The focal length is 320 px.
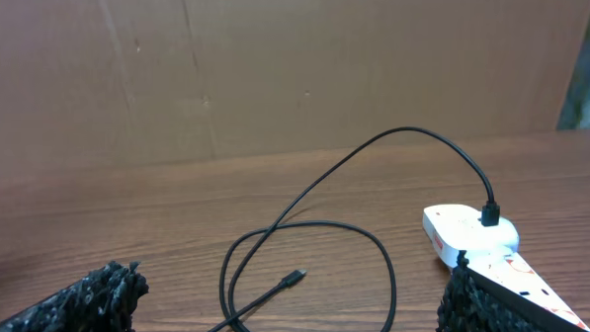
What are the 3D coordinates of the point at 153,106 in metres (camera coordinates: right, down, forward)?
(-0.268, -0.113, 0.603)

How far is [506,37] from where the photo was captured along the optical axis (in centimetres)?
54.2

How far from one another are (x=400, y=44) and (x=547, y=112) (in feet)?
1.034

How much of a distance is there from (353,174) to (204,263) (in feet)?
0.907

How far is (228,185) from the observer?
0.540 metres

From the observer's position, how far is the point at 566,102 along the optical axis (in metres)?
0.589

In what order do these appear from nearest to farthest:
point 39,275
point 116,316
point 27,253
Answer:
point 116,316 → point 39,275 → point 27,253

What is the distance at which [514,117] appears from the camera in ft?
1.980

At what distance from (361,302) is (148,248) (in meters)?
0.271

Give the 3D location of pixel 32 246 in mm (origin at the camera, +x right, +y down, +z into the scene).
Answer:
(-361, 111, 435)

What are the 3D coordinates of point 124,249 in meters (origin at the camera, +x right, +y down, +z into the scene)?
(-0.221, 0.108, 0.411)

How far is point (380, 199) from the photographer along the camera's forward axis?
462mm

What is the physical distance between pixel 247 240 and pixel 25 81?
541mm

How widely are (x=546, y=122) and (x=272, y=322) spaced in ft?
2.069

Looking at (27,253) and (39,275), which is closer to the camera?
(39,275)

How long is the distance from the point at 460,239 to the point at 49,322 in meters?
0.315

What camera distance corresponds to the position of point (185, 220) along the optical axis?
0.458 metres

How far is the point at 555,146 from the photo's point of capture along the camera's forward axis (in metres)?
0.555

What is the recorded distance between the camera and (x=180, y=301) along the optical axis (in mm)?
327

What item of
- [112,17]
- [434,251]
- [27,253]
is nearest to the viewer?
[434,251]

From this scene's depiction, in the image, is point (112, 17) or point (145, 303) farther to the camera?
point (112, 17)

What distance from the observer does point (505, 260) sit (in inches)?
11.52
